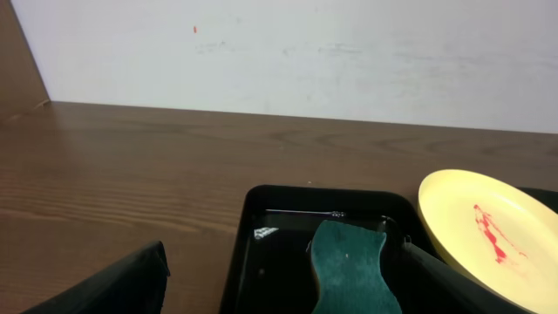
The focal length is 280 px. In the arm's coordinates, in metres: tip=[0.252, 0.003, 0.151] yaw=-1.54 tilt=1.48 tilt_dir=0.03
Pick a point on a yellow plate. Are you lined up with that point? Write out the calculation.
Yellow plate: at (486, 228)
Where the gripper would land, going straight down: below the picture
Gap right in the picture ≈ 0.237 m
Gap up in the picture ≈ 0.164 m
Picture right, in the arm's axes = (cos(yaw), sin(yaw)) = (cos(-1.54), sin(-1.54)) = (0.031, -1.000)
Picture up, in the arm's axes = (-sin(yaw), cos(yaw)) = (1.000, 0.031)
Move = gap right * picture right + gap up * picture up = 0.237 * (0.031, -1.000) + 0.164 * (1.000, 0.031) = (0.171, -0.232) m
Target = tip + move = (0.252, 0.003) + (0.171, -0.232) = (0.423, -0.229) m
Length of the move = sqrt(0.171^2 + (-0.232)^2) = 0.288 m
Lined up (within 0.02 m)? 0.288 >= 0.02, so no
